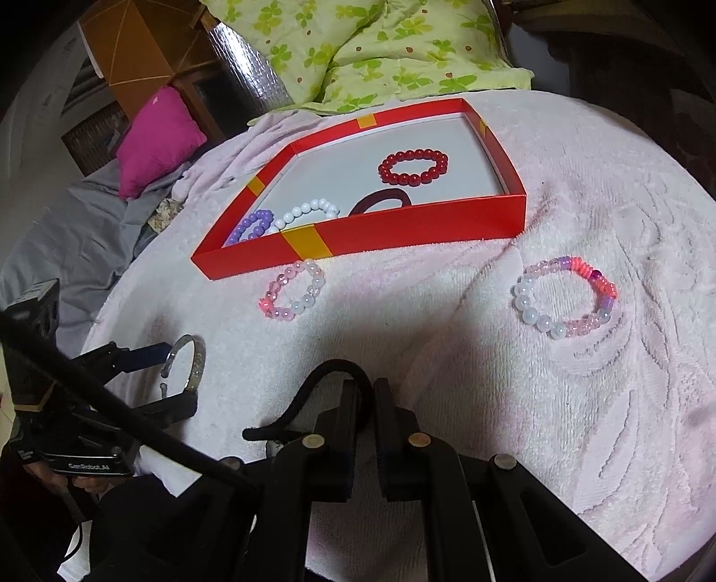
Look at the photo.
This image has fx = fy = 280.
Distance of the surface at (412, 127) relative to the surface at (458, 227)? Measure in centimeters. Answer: 23.4 centimeters
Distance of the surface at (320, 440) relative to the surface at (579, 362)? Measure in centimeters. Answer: 10.9 centimeters
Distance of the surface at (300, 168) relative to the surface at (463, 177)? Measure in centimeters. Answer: 22.5 centimeters
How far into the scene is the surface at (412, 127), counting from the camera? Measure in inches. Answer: 11.2 inches
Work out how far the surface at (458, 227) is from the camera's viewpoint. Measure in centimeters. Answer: 14.5 centimeters
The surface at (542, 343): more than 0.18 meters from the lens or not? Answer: No
